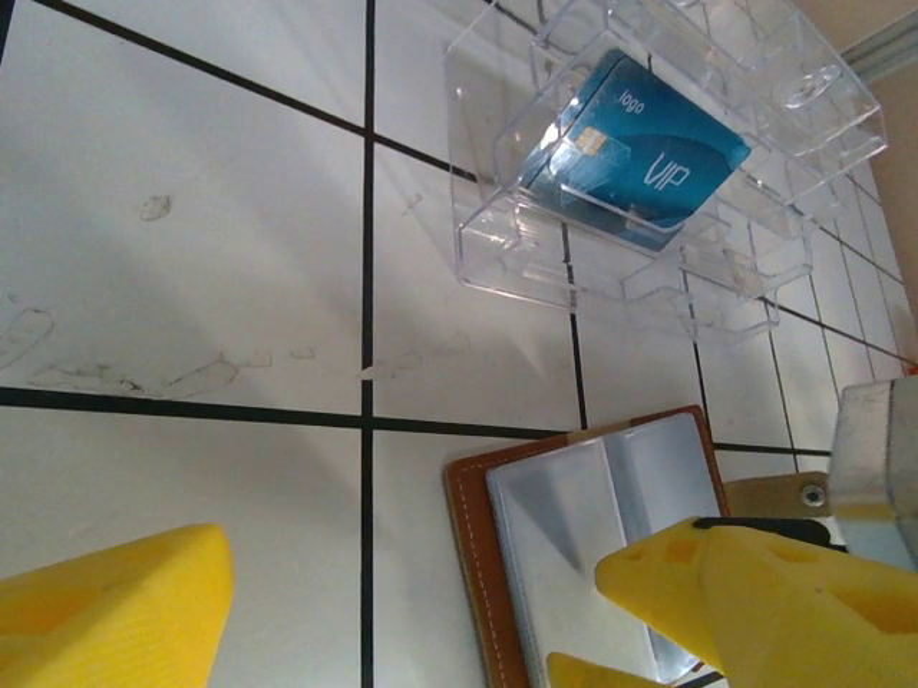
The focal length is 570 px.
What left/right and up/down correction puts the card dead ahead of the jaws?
Approximately 6.4cm to the right and 4.6cm up.
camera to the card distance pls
Looks like 19.9cm.
